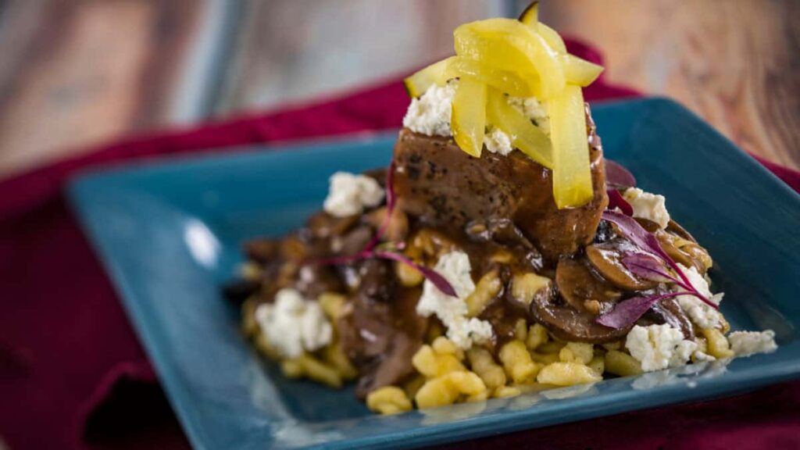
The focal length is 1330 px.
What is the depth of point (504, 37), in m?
0.41
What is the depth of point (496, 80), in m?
0.42
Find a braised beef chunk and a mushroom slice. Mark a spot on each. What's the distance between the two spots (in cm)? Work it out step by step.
Braised beef chunk: at (494, 191), depth: about 45.7 cm
Mushroom slice: at (571, 322), depth: about 43.4 cm
Offset in the image plane: about 4.9 cm
Depth offset = 45.7 - 43.4 = 2.3 cm
Distance = sqrt(offset in the image plane^2 + depth offset^2) = sqrt(4.9^2 + 2.3^2) = 5.4 cm
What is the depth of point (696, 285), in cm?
41.0
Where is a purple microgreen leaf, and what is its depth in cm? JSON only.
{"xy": [651, 248], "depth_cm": 41.3}
